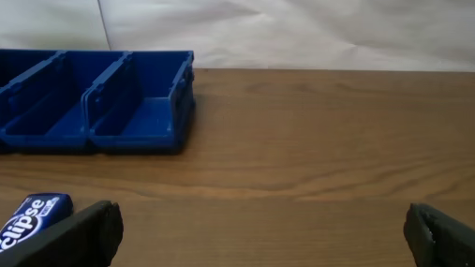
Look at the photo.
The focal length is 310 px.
fingertip move to the blue pack: 20 cm to the left / 13 cm down / 12 cm forward
